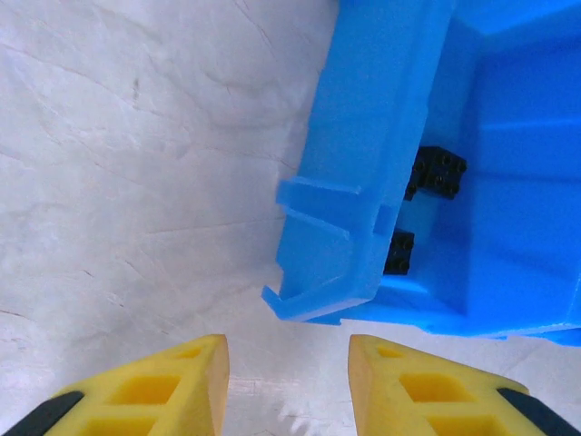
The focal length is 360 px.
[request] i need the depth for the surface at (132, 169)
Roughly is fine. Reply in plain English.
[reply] Along the camera's viewing axis, the surface at (132, 169) is 203 mm out.
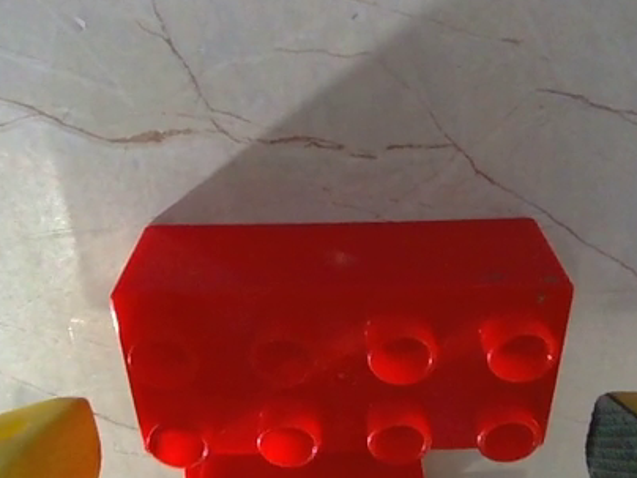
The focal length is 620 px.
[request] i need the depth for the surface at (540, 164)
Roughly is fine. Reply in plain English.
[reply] Along the camera's viewing axis, the surface at (540, 164) is 95 mm out.
